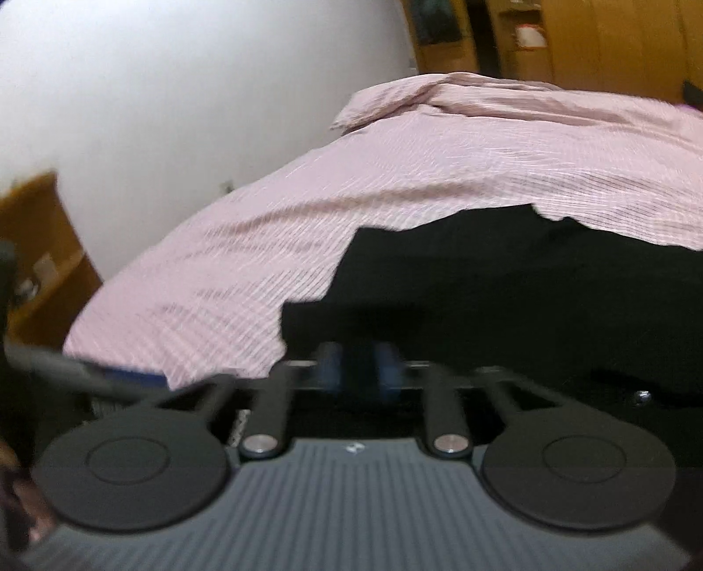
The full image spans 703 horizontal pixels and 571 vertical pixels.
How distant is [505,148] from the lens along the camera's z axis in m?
0.522

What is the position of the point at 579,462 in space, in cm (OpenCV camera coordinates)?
(4.2, 3.5, 4.3)

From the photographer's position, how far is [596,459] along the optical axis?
4.2cm

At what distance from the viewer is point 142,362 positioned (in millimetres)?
282

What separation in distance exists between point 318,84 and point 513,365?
7.603ft

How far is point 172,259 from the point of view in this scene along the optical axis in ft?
1.580

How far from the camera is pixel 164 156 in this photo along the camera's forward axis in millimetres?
1320

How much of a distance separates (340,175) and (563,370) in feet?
1.680

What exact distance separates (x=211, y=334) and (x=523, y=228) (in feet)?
1.116

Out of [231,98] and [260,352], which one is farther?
[231,98]

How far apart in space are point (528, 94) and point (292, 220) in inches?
30.63

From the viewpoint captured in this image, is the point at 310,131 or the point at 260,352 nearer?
the point at 260,352

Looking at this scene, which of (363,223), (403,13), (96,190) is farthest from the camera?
(403,13)

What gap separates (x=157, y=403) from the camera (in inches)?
2.48

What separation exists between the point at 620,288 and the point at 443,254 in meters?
0.174

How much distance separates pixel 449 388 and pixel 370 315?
0.583ft

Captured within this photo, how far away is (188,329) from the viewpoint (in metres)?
0.320

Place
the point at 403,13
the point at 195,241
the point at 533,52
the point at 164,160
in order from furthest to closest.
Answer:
the point at 403,13 > the point at 533,52 > the point at 164,160 > the point at 195,241

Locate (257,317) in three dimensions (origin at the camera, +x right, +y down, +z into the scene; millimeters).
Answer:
(-98, 43, 307)

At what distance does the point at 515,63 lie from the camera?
218.2 centimetres

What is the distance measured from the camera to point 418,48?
2.759 metres

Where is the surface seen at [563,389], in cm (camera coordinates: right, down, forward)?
(12.9, 7.2, 16.4)

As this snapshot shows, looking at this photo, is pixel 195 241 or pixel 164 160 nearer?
pixel 195 241
